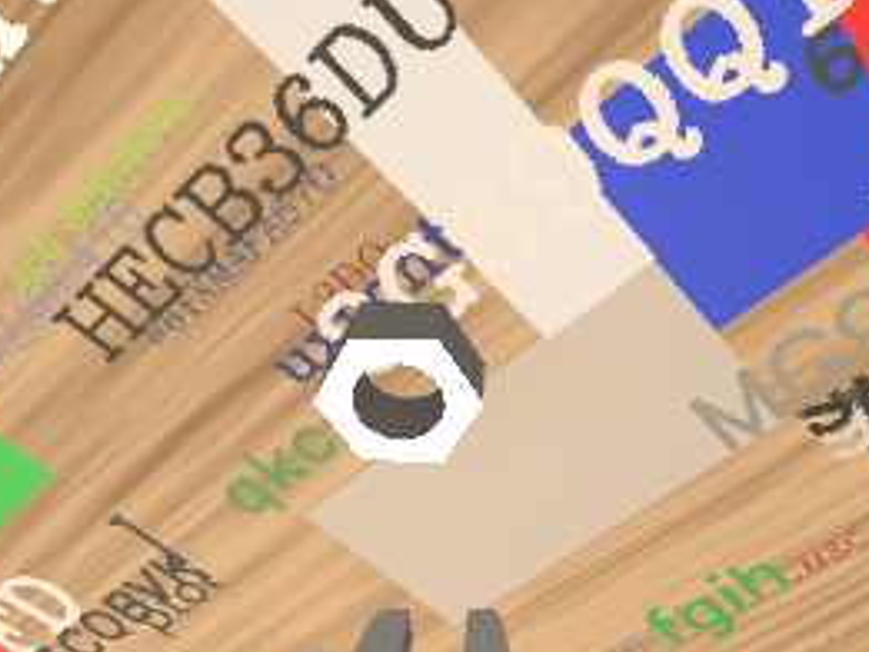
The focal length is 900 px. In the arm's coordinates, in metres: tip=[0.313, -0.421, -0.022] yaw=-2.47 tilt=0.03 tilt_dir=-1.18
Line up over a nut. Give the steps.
Nut: at (387, 414)
Where the gripper would land: (472, 292)
Error right in the image ≈ -0.017 m
Error up in the image ≈ -0.023 m
Image right, in the arm's axes = (cos(yaw), sin(yaw)) = (cos(-2.47), sin(-2.47)) = (-0.783, -0.622)
Image up, in the arm's axes = (-sin(yaw), cos(yaw)) = (0.622, -0.783)
Move = error right × image right + error up × image up = -0.017 × (-0.783, -0.622) + (-0.023) × (0.622, -0.783) = (-0.001, 0.029) m
New position = tip + move = (0.313, -0.421) + (-0.001, 0.029) = (0.312, -0.392) m
Length of the move = √((-0.001)² + 0.029²) = 0.029 m
Lined up already (within 0.02 m)? 0.029 ≥ 0.02, so no
